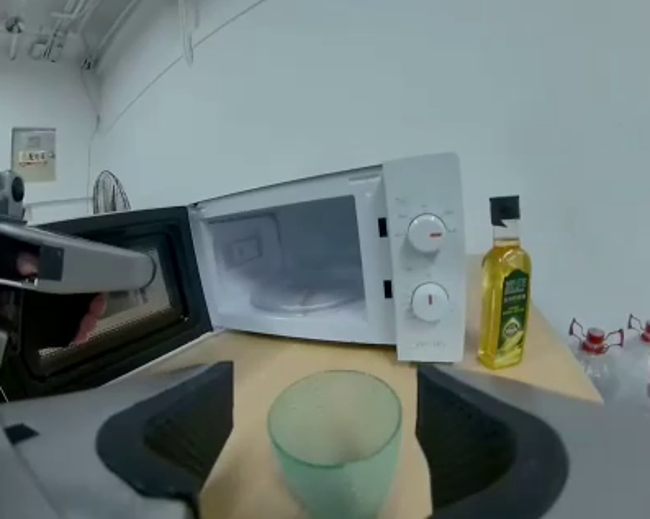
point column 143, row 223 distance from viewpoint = 32 centimeters
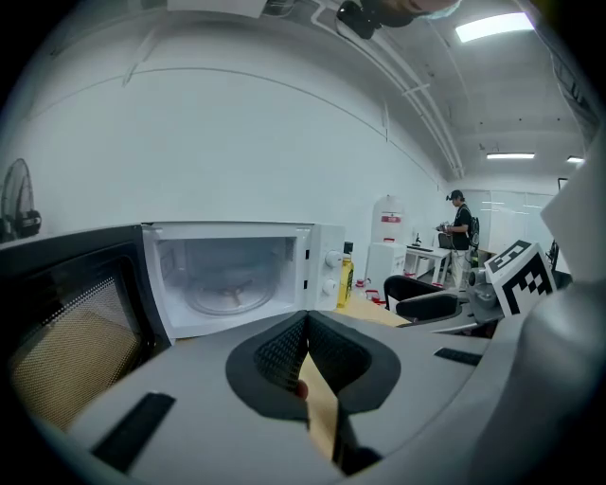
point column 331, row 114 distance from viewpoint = 102 centimeters
